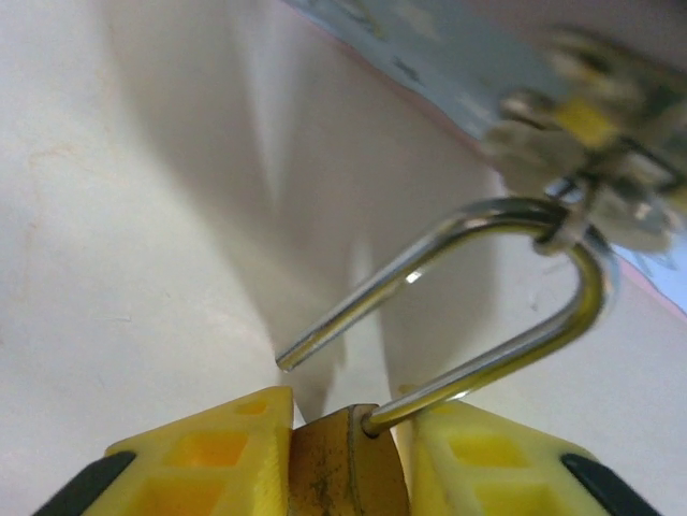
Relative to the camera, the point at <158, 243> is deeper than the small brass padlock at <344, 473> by 32 mm.
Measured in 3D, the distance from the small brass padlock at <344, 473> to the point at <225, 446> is 21 mm.
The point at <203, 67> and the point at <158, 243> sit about 44 mm from each other.
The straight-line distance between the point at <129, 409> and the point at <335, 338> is 62 mm.
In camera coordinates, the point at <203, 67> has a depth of 98 mm.
